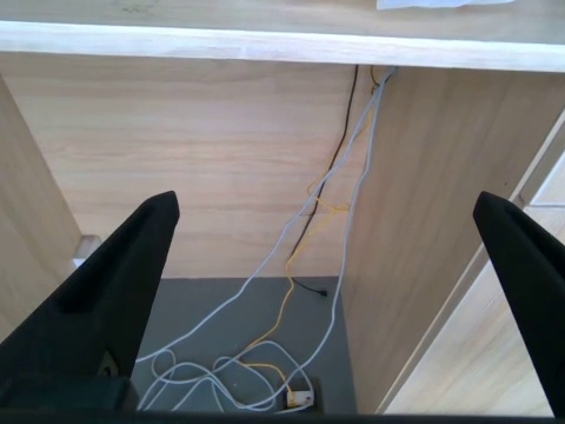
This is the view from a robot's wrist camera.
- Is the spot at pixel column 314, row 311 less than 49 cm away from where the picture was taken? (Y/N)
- N
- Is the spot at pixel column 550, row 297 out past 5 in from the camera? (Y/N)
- N
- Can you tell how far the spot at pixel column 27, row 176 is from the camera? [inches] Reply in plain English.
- From the lens, the spot at pixel column 27, row 176 is about 33.4 in away.
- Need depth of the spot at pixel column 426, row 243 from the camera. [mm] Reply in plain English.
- The spot at pixel column 426, row 243 lies at roughly 587 mm from the camera.
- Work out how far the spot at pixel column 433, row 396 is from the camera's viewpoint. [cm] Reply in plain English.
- From where the picture was taken, the spot at pixel column 433, row 396 is about 71.4 cm away.
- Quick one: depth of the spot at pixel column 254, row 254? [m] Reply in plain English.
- Along the camera's viewing axis, the spot at pixel column 254, row 254 is 1.165 m out.
